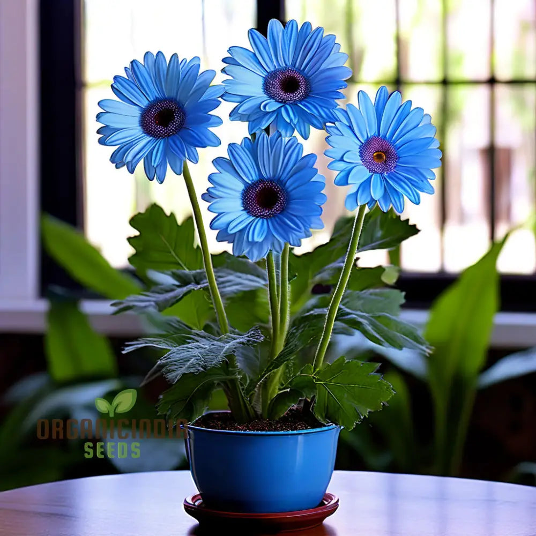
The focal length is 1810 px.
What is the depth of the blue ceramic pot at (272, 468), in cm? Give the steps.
Edges: (190, 467), (334, 468)
True span ≈ 11.0 cm
Span in pixels = √((334 - 190)² + (468 - 467)²) = 144 px
Depth = focal length · true span / span in pixels = 1810 · 11.0 / 144 = 138.3 cm
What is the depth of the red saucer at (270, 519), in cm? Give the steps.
Edges: (183, 507), (338, 506)
True span ≈ 11.9 cm
Span in pixels = √((338 - 183)² + (507 - 506)²) = 155 px
Depth = focal length · true span / span in pixels = 1810 · 11.9 / 155 = 139.0 cm
